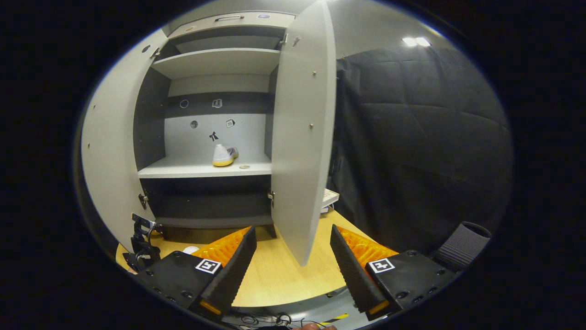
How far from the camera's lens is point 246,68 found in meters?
0.475

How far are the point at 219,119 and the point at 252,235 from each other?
2.046 feet

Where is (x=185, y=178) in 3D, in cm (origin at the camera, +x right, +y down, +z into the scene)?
(-53.6, 7.5, 58.6)

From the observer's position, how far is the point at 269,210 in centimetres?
51.5

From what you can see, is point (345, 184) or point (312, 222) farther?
point (345, 184)

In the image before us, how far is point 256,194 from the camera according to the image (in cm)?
62.8

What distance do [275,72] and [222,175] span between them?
1.567ft

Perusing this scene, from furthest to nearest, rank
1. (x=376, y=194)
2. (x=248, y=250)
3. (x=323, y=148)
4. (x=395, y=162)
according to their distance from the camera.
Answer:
(x=376, y=194) > (x=395, y=162) > (x=323, y=148) > (x=248, y=250)

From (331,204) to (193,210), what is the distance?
1.040 metres

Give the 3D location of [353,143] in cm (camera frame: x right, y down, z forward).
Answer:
(44.5, -17.9, 100.6)

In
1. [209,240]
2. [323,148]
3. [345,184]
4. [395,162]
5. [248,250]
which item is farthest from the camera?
[345,184]

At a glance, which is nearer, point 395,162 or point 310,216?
point 310,216

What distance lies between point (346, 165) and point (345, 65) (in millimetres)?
991

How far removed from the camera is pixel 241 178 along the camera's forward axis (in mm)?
696

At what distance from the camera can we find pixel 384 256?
7.1 cm

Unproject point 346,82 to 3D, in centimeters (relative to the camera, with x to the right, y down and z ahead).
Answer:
(42.7, -75.1, 93.6)

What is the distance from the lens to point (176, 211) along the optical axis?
1.300 feet

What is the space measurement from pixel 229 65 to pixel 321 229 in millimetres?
913

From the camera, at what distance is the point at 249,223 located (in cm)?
42.1

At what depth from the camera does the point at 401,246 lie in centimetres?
62.4

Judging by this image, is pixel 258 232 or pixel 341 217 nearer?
pixel 258 232

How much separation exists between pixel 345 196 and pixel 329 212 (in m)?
0.384

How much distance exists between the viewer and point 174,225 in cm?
32.6
